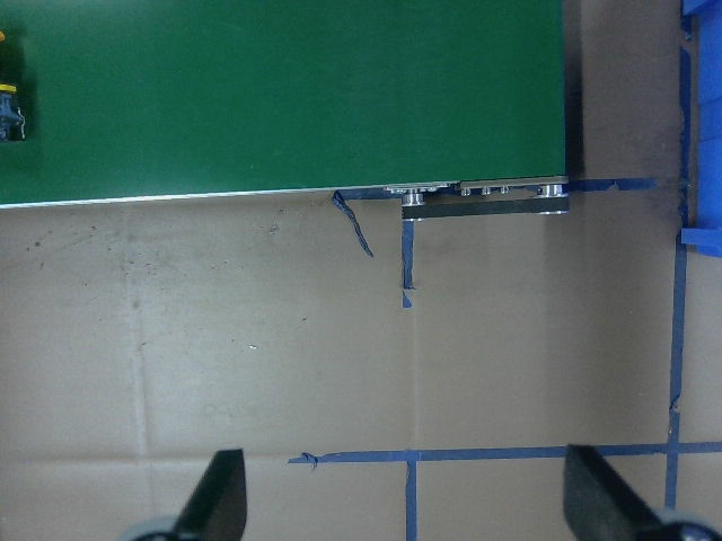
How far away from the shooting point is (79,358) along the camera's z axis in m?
0.477

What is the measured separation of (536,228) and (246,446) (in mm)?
328

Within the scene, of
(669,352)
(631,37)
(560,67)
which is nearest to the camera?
(560,67)

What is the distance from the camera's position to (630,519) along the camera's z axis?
110mm

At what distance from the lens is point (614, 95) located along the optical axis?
0.443m

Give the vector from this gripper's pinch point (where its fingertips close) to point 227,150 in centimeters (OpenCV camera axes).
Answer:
(-11.1, -14.6, 22.4)

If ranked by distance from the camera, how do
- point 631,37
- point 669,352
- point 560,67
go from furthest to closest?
point 669,352, point 631,37, point 560,67

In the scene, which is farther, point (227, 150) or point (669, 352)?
point (669, 352)

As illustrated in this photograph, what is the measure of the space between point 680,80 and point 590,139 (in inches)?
3.50

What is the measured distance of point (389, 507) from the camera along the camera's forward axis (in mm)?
488

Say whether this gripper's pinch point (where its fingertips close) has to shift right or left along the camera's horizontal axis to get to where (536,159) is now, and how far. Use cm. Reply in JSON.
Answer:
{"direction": "right", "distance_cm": 11.3}

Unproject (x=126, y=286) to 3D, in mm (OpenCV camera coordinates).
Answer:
(-211, 15, 468)

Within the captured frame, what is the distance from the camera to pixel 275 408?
0.479 metres

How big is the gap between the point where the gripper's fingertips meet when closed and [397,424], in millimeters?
330

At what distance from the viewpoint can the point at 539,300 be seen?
0.464 meters

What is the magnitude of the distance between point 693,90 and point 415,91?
0.822ft

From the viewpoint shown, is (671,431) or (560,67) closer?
(560,67)

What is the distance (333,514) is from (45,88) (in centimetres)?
43.0

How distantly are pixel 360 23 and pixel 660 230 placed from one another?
1.009ft

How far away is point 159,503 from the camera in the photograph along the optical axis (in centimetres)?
49.2

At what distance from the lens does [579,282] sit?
462mm

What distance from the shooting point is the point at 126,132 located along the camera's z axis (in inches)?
15.14

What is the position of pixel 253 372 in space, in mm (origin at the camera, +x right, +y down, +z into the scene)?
(-100, 93, 476)

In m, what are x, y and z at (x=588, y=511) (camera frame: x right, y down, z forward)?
(0.055, 0.059, 0.129)

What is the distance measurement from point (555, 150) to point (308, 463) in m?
0.343

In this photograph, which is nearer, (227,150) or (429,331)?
(227,150)

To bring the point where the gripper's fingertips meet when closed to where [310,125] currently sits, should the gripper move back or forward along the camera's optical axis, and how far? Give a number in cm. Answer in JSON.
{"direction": "forward", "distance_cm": 22.1}
